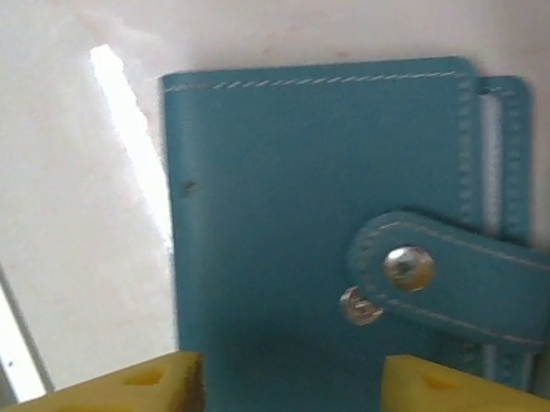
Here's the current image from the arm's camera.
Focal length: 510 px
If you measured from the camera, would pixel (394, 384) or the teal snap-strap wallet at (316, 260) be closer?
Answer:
pixel (394, 384)
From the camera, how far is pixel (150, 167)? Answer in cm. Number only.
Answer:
12.8
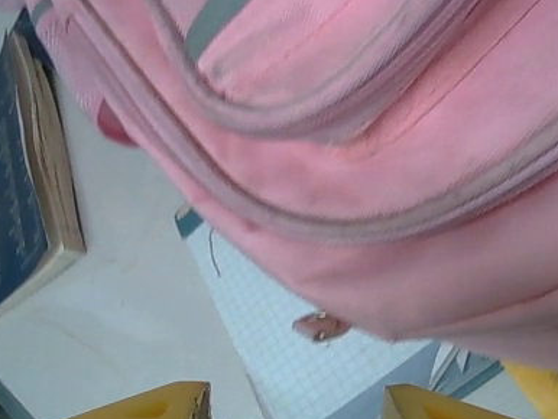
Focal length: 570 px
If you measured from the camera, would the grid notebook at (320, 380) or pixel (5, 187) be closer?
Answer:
grid notebook at (320, 380)
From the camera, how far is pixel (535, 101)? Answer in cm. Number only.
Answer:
11.6
